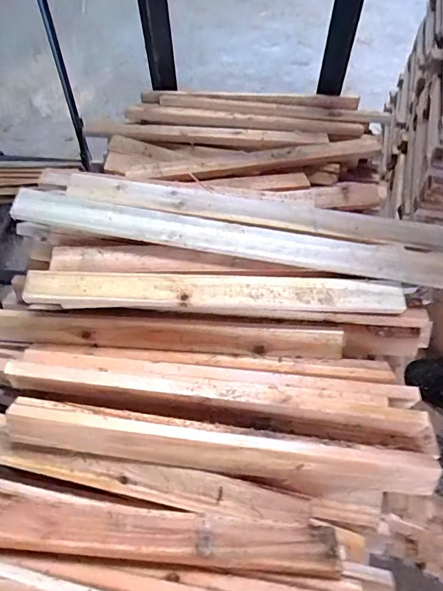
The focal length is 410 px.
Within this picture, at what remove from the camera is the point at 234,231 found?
561 mm

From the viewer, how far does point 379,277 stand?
0.560 metres

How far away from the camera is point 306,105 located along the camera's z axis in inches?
34.27

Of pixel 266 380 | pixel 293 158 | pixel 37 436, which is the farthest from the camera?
pixel 293 158

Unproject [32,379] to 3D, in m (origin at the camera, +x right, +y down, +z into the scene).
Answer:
(-0.227, 0.101, 0.488)

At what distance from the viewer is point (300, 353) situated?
57.2 centimetres

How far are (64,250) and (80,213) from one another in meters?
0.058

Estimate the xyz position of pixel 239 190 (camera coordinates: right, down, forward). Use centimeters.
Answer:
(3.1, -18.4, 71.0)

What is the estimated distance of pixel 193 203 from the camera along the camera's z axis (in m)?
0.606

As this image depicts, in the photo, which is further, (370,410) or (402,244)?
(402,244)

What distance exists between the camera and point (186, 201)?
23.98 inches

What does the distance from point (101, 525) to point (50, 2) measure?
238.5 centimetres

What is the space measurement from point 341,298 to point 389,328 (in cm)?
8.8

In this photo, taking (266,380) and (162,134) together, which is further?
(162,134)

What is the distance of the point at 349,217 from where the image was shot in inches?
24.33

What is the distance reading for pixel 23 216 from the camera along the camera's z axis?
566 millimetres

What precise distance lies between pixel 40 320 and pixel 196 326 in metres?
0.223

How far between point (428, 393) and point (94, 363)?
0.654 meters

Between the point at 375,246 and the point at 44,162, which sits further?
the point at 44,162

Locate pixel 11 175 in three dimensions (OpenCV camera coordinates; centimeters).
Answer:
(-86.2, -49.2, 164.3)

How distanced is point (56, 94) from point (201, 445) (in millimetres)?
2260

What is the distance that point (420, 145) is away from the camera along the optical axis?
0.975 m

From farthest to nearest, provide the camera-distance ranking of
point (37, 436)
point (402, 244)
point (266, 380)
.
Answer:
point (402, 244) → point (266, 380) → point (37, 436)
